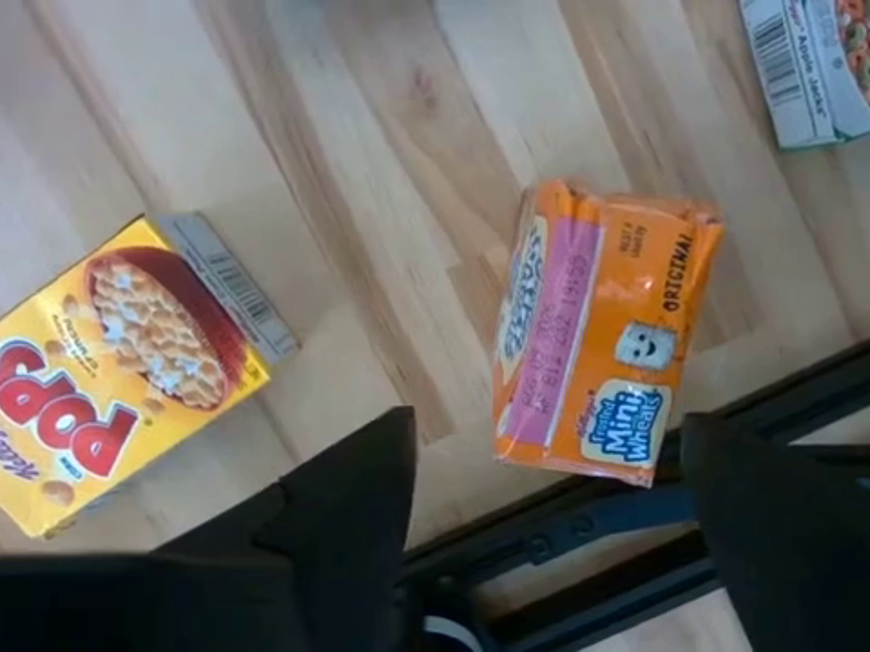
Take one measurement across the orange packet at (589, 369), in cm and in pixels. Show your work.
Real size ≈ 6.8 cm
Opposite edges: (567, 471), (627, 196)
Apparent size = √((627 − 567)² + (471 − 196)²) = 281 px
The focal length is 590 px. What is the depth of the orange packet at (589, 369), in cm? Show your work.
Depth = focal length × real size / apparent size = 590 × 6.8 / 281 = 14.3 cm
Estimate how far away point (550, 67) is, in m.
0.24
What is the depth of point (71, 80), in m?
0.23
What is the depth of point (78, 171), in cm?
23.6
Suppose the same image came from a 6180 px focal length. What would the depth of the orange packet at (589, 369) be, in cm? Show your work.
Depth = focal length × real size / apparent size = 6180 × 6.8 / 281 = 149.6 cm
